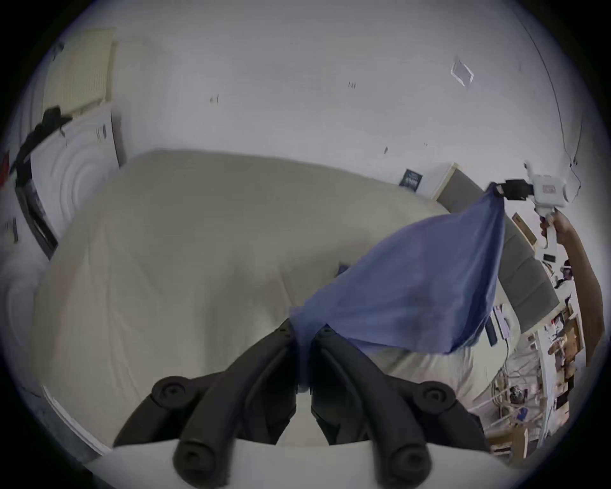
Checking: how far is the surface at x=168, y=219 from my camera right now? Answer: Its depth is about 407 millimetres.
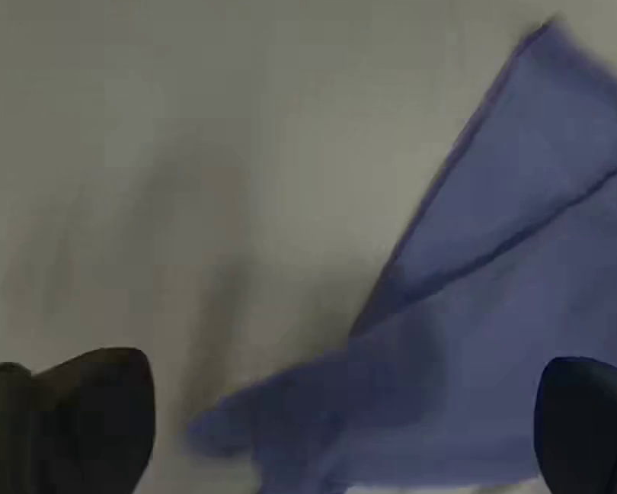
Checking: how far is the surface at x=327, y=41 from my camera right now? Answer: Its depth is about 246 millimetres.
